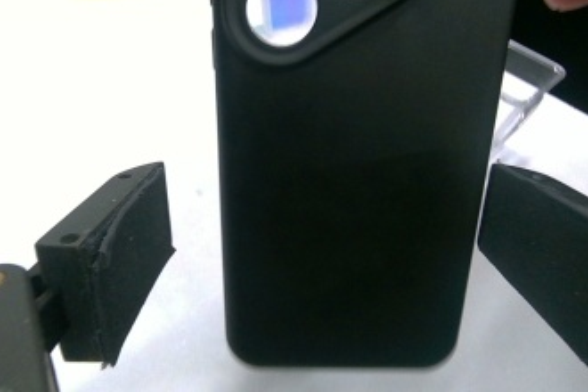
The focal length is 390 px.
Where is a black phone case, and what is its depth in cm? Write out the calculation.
Pixel: (357, 111)
Edge pixels: (220, 165), (485, 165)
Span in pixels = 485 − 220 = 265 px
Actual span ≈ 6.9 cm
Depth = focal length × actual span ÷ span in pixels = 390 × 6.9 ÷ 265 = 10.2 cm
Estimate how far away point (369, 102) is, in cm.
10.2
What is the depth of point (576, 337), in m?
0.072
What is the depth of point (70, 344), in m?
0.067
